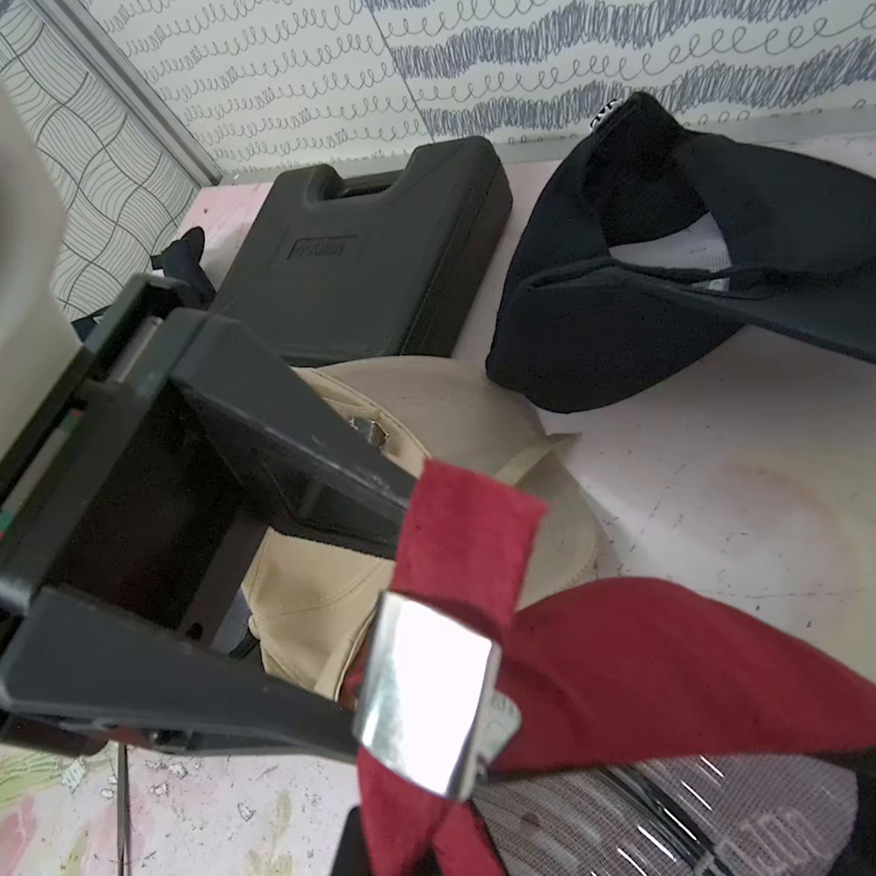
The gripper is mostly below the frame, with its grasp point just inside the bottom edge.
Query: How far do I shift left or right to line up with the silver buckle?
Result: right: 0.3 inches
Query: How far do I shift left or right to line up with the black cap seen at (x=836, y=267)?
Result: right: 8.9 inches
Query: What's the approach distance from the fingertips to the black cap?
Result: ~9.7 inches
Query: In the wrist-mounted camera's frame, is an up or a down shift needed to point at the black cap?
Result: up
